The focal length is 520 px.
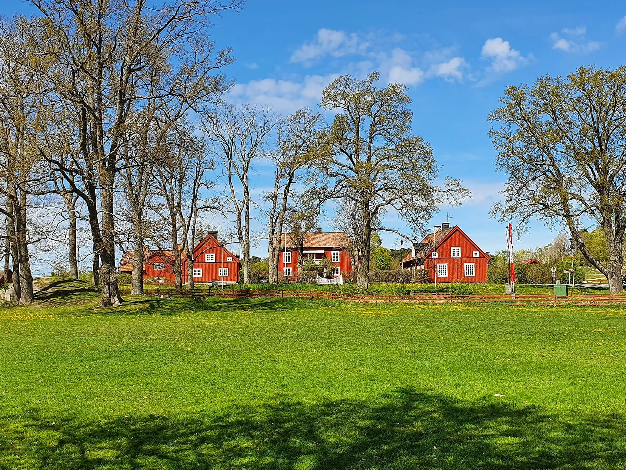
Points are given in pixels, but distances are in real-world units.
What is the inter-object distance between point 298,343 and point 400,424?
8.29m

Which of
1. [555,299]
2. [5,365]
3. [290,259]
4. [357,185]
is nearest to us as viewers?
[5,365]

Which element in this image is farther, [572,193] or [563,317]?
[572,193]

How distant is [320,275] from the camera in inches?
2826

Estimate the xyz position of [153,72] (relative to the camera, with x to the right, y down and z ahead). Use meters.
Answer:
(-9.12, -9.26, 29.33)

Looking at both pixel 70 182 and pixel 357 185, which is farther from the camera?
pixel 357 185

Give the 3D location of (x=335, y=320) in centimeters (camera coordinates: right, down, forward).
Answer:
(106, 399, 2434)

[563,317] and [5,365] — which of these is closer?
[5,365]

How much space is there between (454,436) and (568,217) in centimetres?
3595

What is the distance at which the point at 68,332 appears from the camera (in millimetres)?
18771

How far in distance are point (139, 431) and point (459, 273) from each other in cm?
6136

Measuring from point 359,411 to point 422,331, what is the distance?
11.4m

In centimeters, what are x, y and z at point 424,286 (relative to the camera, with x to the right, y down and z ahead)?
(970, 450, 4523)

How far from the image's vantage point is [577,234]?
37.9 meters

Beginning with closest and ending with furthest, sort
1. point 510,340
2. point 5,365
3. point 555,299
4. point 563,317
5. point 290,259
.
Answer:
point 5,365 < point 510,340 < point 563,317 < point 555,299 < point 290,259

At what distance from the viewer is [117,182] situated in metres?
31.3

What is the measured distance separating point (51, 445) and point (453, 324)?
1752 cm

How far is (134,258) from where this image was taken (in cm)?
3378

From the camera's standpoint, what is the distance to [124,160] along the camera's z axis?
93.5 ft

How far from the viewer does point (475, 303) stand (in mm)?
32925

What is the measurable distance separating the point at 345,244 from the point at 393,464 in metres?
64.6

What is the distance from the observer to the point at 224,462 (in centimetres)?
635

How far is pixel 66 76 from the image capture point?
26100 millimetres
